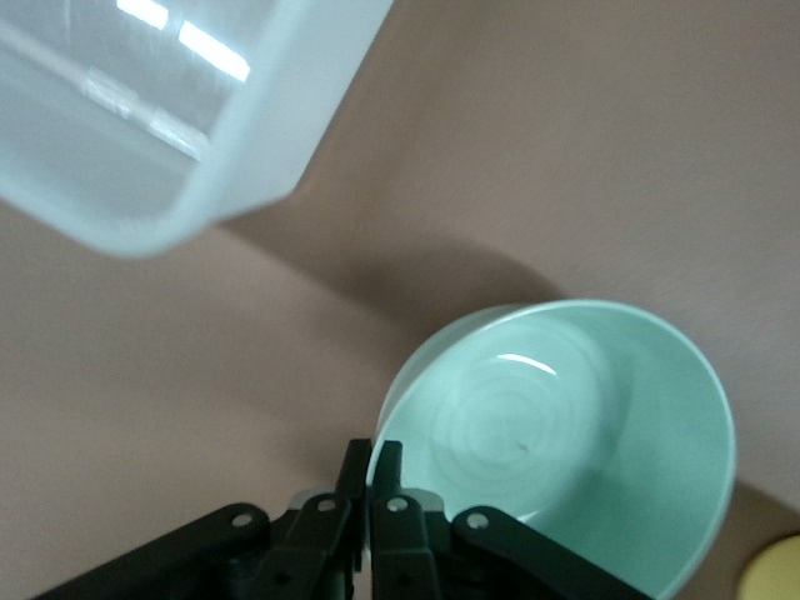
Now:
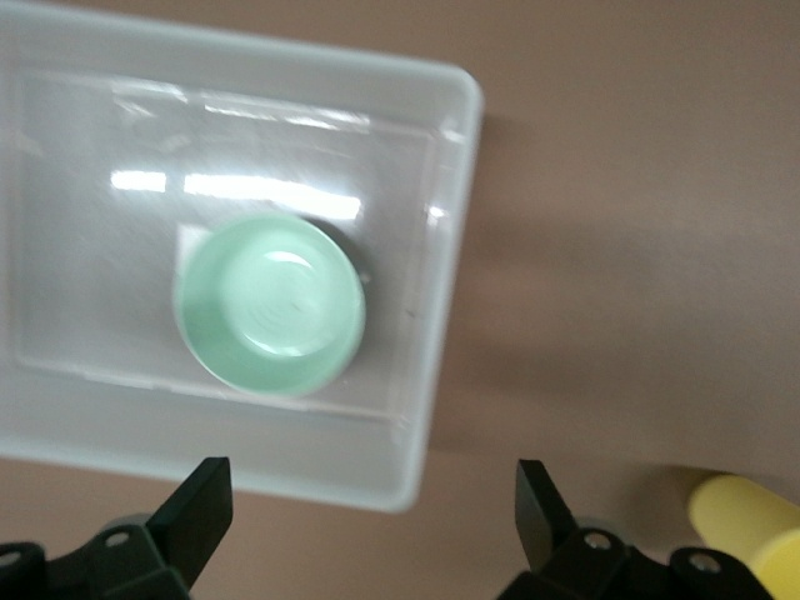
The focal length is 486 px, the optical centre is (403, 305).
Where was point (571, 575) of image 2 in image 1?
on the gripper
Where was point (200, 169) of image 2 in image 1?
out of view
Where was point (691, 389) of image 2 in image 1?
out of view
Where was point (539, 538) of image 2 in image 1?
on the gripper
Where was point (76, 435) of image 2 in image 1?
out of view
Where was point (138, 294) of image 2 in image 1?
out of view
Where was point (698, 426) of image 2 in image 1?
out of view
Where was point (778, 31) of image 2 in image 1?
out of view
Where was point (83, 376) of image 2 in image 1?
out of view
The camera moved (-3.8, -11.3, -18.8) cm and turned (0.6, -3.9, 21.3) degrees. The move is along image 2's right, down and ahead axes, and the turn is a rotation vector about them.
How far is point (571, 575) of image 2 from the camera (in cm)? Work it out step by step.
In image 1: it moves with the camera, so can't triangulate
Estimated depth ≈ 9.2 cm
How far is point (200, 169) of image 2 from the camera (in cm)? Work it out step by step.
In image 1: out of view, so can't triangulate
Estimated depth ≈ 33.3 cm
